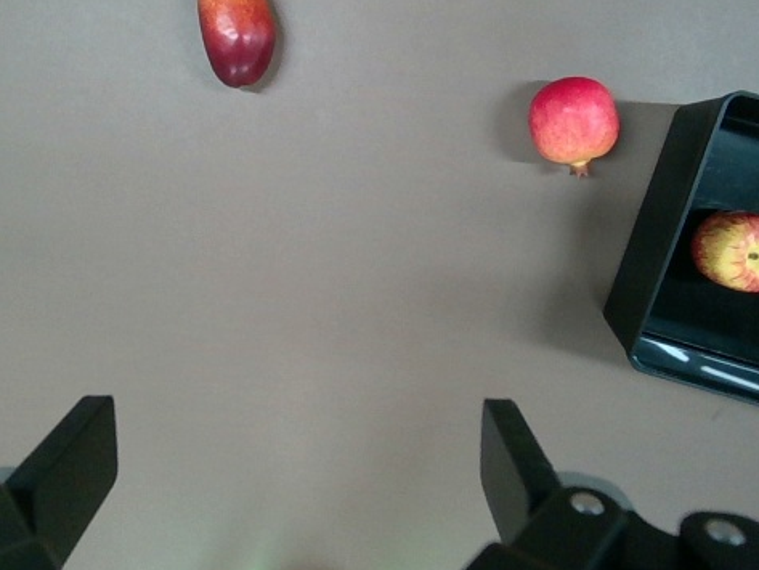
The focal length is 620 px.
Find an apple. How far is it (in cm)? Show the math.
Pixel: (743, 249)
Opposite edges: (744, 211), (744, 291)
Size in the image = 291 - 211 = 80 px
Physical size ~ 7.0 cm
Distance = focal length * physical size / size in the image = 620 * 7.0 / 80 = 54.2 cm
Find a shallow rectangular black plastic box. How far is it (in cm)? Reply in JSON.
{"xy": [740, 150], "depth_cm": 58.1}
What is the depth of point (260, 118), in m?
0.621
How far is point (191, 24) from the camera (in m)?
0.613
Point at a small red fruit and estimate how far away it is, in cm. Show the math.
Pixel: (573, 116)
Opposite edges: (542, 156), (604, 86)
Size in the image = sqrt((604 - 542)**2 + (156 - 86)**2) = 94 px
Physical size ~ 7.7 cm
Distance = focal length * physical size / size in the image = 620 * 7.7 / 94 = 50.8 cm
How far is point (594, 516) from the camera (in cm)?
10.1
